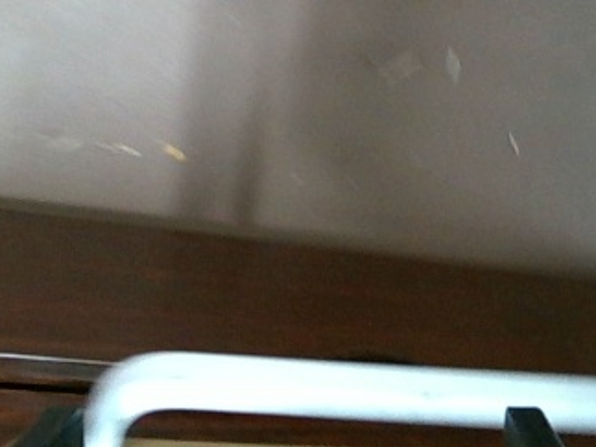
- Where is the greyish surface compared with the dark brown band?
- The greyish surface is just above the dark brown band in the picture.
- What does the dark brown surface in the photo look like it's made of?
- Dark, reddish-brown wood
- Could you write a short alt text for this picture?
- A blurry close-up of a curved white bar in front of dark brown furniture, with a scuffed greyish surface above.
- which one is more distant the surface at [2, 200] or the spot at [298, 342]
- the surface at [2, 200]
